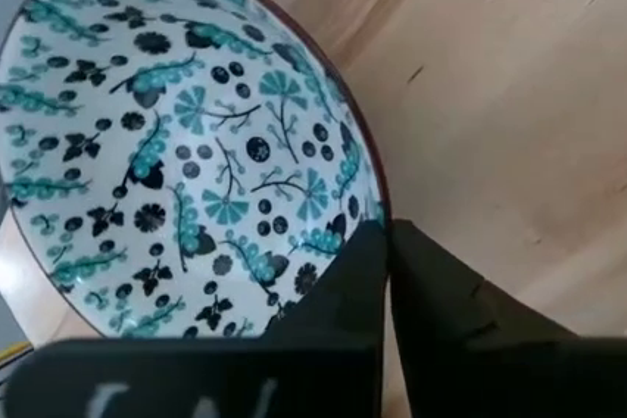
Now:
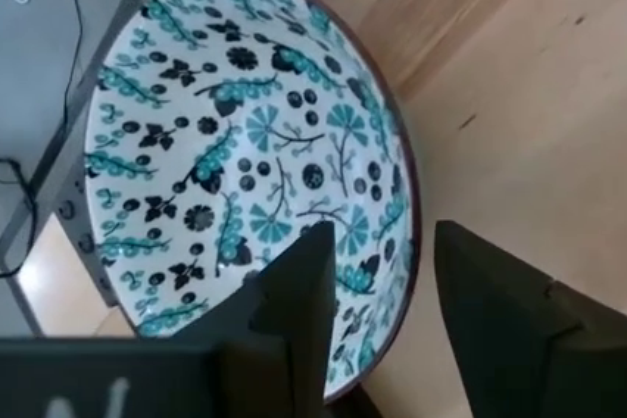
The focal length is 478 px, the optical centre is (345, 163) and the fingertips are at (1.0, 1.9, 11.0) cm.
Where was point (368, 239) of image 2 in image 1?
[329, 199]
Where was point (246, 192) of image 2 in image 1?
[192, 179]
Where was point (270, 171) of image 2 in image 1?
[212, 153]
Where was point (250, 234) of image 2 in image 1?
[208, 221]
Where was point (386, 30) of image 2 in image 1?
out of view
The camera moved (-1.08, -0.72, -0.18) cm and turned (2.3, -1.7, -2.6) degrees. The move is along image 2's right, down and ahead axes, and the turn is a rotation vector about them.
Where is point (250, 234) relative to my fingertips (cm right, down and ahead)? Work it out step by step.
In image 1: (208, 221)
Lens distortion: small
With the camera's turn undone = (208, 221) rotated by (-2.3, 1.7, 2.6) degrees = (220, 234)
Shift in x = 220 - 250 = -30 px
Pixels from centre = 220 - 345 = -125 px
Depth = (focal length × move right - pixels from centre × move ahead) / shift = (478 × (-1.08) - (-125) × (-0.18)) / (-30) = (-516.24 - 22.5) / (-30) = -538.74 / (-30) = 18.0 cm
Right of the camera = (x - centre x) × depth / focal length = (250 - 345) × 18.0 / 478 = -3.6 cm
Down from the camera = (y - centre y) × depth / focal length = (234 - 163) × 18.0 / 478 = 2.7 cm
Offset = (right, down, depth) - fingertips = (-3.6, 2.7, 18.0) - (1.0, 1.9, 11.0) = (-4.6, 0.8, 7.0) cm
Would closing now pinch that exact spot? no
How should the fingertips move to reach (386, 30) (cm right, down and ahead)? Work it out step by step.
In image 1: out of view, so can't triangulate
Depth by eye ≈ 15.7 cm
Right of the camera = (x - centre x) × depth / focal length = (386 - 345) × 15.7 / 478 = 1.3 cm
Down from the camera = (y - centre y) × depth / focal length = (30 - 163) × 15.7 / 478 = -4.4 cm
Offset = (right, down, depth) - fingertips = (1.3, -4.4, 15.7) - (1.0, 1.9, 11.0) = (0.3, -6.3, 4.7) cm
Would closing now pinch that exact spot? no
